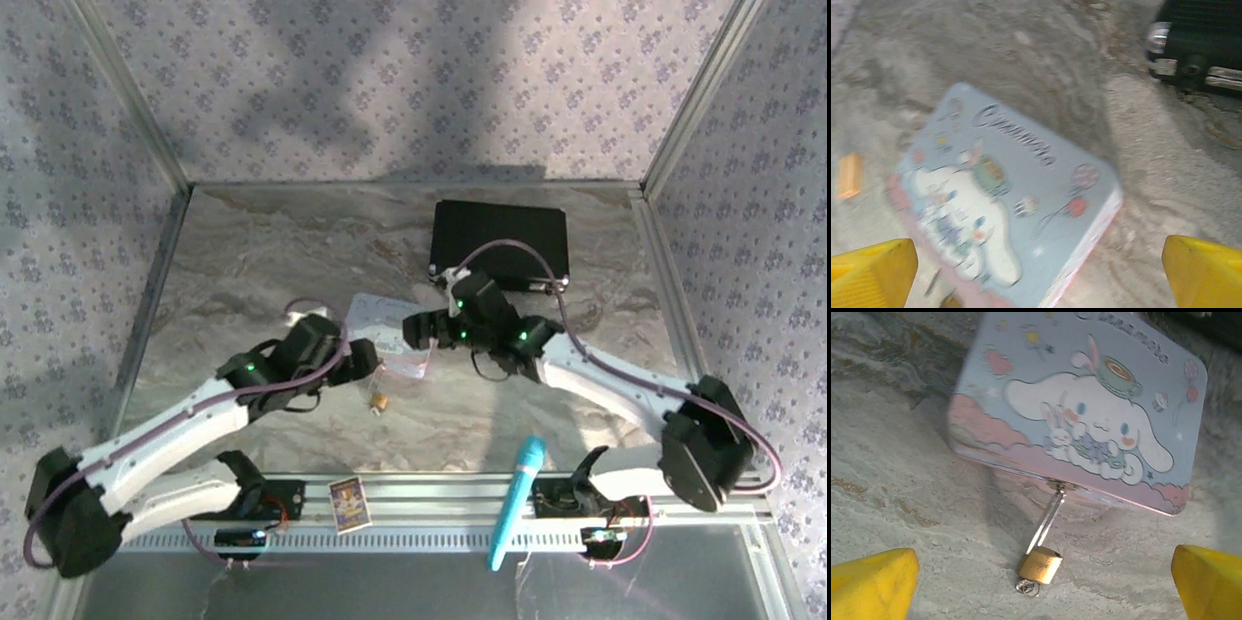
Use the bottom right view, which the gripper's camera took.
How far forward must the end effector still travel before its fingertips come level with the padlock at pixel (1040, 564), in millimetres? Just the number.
78
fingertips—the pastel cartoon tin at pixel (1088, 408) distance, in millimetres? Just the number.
101
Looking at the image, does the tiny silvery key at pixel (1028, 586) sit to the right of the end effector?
No.
